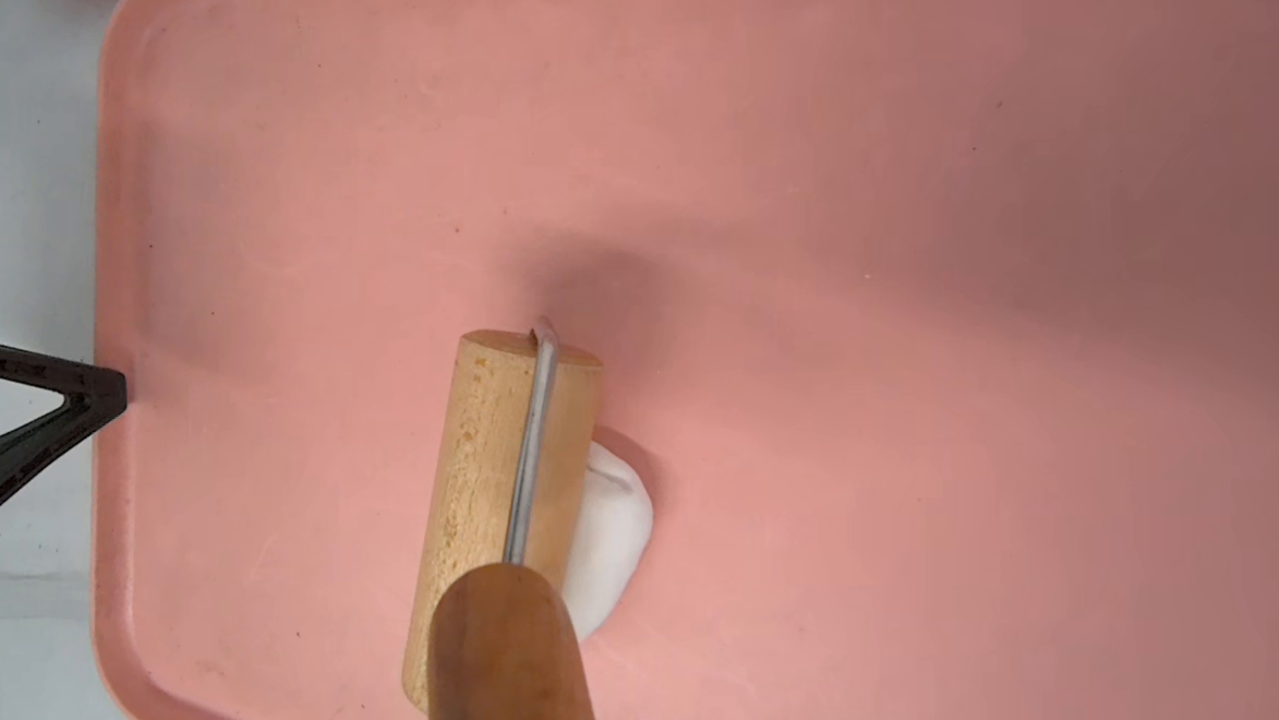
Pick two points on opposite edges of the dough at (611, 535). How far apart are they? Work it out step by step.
True span ≈ 4.8 cm
Edges: (593, 633), (625, 462)
Apparent span = √((625 − 593)² + (633 − 462)²) = 174 px
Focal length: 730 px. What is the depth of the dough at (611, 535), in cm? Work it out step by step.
Depth = focal length × true span / apparent span = 730 × 4.8 / 174 = 20.1 cm
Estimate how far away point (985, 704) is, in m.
0.188
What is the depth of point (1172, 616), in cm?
17.3
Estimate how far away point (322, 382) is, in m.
0.256
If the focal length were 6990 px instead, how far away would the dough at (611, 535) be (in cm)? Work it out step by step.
Depth = focal length × true span / apparent span = 6990 × 4.8 / 174 = 192.8 cm
